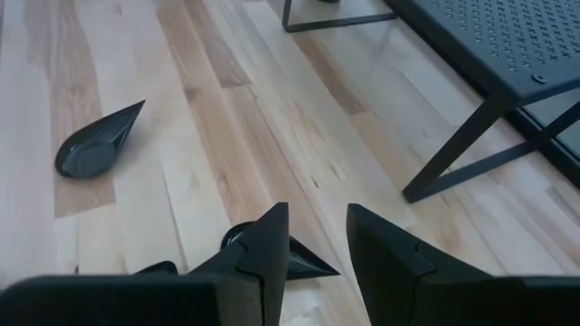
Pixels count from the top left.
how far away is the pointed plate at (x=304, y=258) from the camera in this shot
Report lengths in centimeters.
approximately 23.6 cm
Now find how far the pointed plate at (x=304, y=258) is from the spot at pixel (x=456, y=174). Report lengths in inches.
approximately 8.4 in
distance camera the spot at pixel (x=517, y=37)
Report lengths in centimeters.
approximately 22.0 cm
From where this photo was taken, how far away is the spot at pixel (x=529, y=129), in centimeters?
approximately 38.7 cm
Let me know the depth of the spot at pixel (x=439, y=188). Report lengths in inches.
approximately 12.6 in
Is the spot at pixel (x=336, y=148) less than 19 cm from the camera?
no
